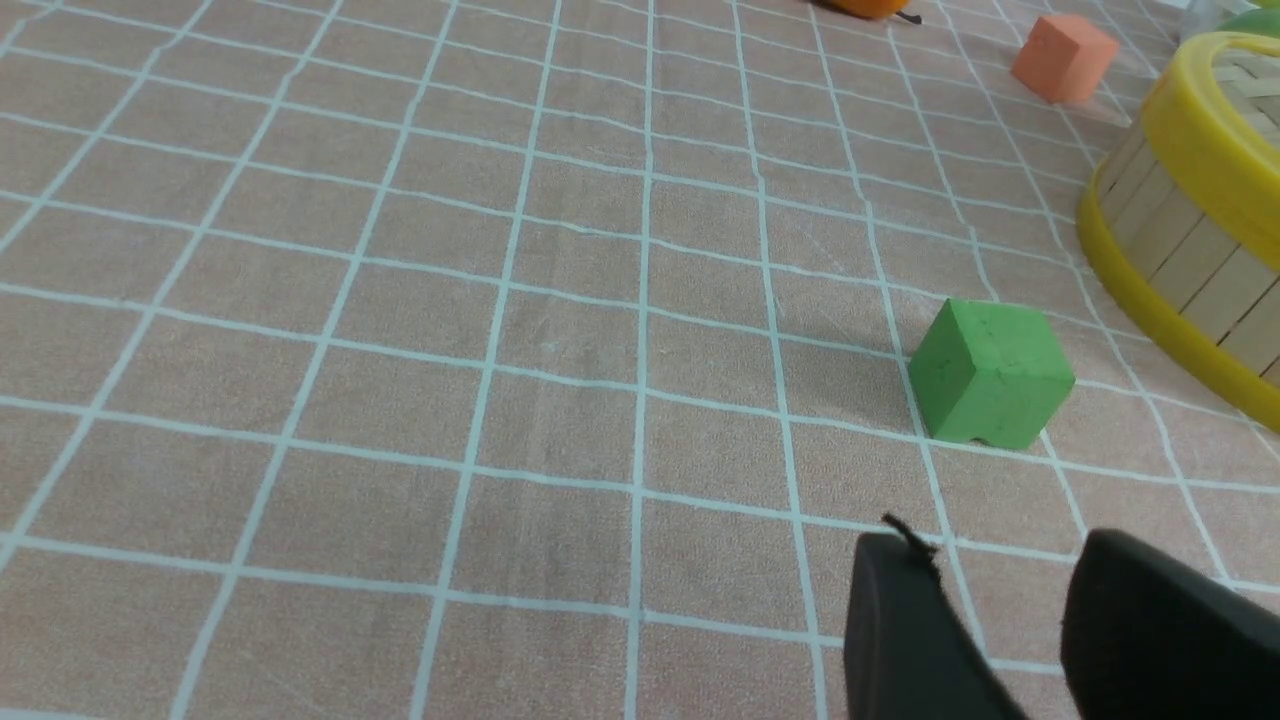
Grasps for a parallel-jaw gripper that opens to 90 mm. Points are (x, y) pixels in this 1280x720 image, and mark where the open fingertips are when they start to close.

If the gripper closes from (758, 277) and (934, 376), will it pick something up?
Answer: No

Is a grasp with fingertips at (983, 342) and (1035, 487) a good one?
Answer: Yes

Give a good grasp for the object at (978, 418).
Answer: [[881, 341], [1069, 456]]

